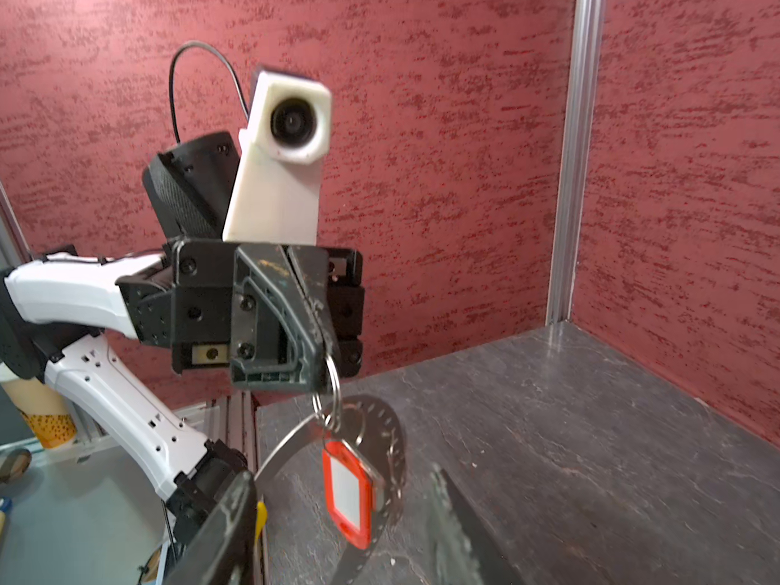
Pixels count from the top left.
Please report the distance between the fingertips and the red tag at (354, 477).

1.8 cm.

